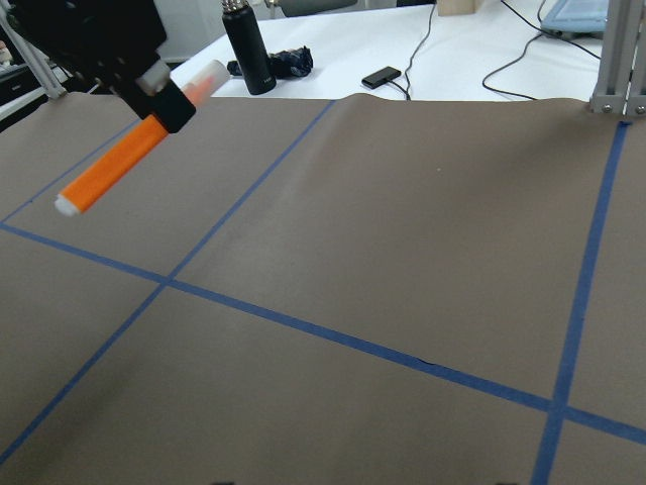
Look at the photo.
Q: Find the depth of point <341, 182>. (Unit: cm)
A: around 57.5 centimeters
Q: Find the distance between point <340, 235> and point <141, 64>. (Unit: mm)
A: around 290 millimeters
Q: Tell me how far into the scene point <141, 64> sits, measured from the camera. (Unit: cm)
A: around 25.6 centimeters
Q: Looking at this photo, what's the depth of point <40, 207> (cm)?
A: around 73.8 centimeters
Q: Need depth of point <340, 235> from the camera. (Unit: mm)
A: around 504 millimeters
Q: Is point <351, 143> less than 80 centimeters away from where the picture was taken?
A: yes
